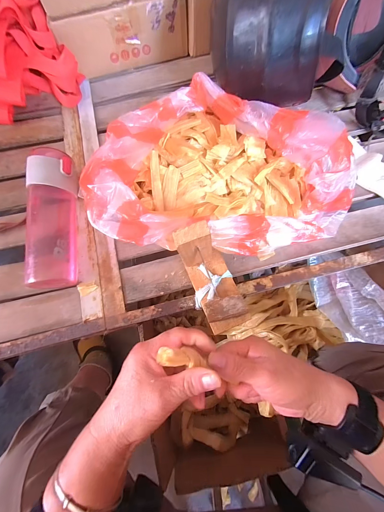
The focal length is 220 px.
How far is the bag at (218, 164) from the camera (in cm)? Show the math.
Edge pixels: (89, 159), (351, 203)
Actual size ≈ 41.0 cm
Size in pixels = sqrt((351 - 89)^2 + (203 - 159)^2) = 266 px
Depth = focal length * actual size / size in pixels = 220 * 41.0 / 266 = 33.9 cm
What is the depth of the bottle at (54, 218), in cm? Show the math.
Edge pixels: (51, 147), (50, 288)
Actual size ≈ 22.9 cm
Size in pixels = sqrt((51 - 50)^2 + (288 - 147)^2) = 141 px
Depth = focal length * actual size / size in pixels = 220 * 22.9 / 141 = 35.7 cm
